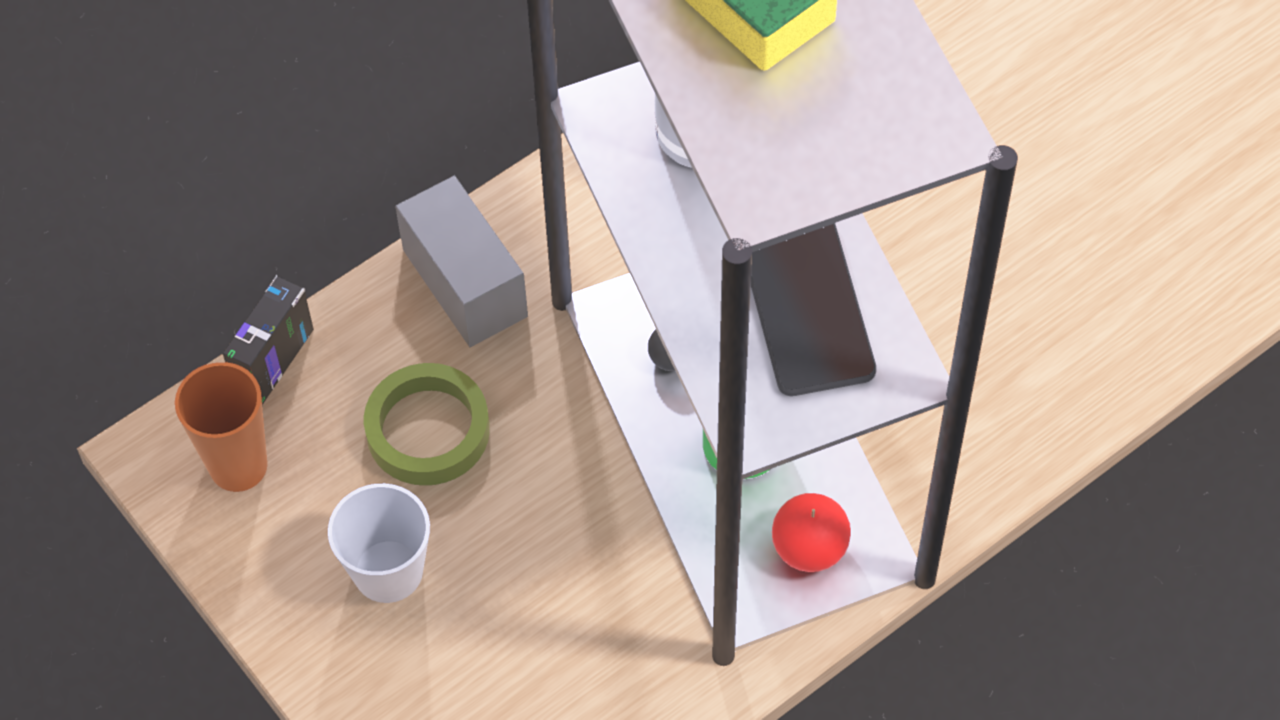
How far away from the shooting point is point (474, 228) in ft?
7.260

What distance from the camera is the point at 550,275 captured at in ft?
7.265

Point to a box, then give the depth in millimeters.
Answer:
(272,334), 2168 millimeters

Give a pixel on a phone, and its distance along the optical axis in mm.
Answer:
(811, 314), 1887 mm

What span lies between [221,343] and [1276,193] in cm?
121.8

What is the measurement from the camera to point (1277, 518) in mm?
2834

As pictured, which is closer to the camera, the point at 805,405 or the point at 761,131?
the point at 761,131

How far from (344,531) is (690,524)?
0.912 feet

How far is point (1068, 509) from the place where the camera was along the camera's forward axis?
284.3 centimetres

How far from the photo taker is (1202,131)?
233.7cm

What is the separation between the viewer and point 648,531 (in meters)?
2.150

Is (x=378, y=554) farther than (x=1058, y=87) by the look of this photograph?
No

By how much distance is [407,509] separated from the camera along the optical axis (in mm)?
2100

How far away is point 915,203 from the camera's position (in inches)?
90.71

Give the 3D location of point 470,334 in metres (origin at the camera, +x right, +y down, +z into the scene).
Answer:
(-0.142, -0.021, 2.220)

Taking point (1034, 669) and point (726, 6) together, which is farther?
point (1034, 669)

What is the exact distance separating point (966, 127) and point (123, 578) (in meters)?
1.462

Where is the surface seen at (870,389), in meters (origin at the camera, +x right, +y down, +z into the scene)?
(0.162, 0.021, 1.866)

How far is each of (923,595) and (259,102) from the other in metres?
1.304
